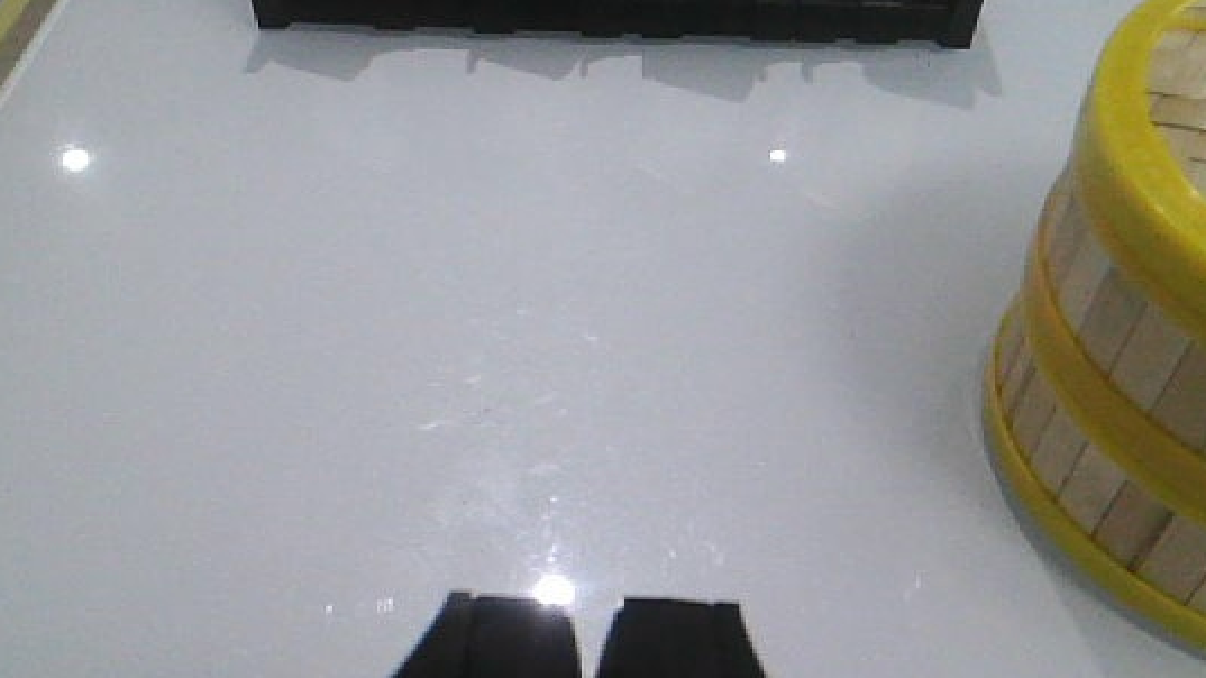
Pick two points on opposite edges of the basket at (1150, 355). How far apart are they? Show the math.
True size ≈ 20.9 cm
Edges: (1146, 3), (1146, 614)
Size in pixels = 614 - 3 = 611 px
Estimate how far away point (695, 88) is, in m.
0.60
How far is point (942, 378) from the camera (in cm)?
46.3
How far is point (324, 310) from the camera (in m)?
0.49
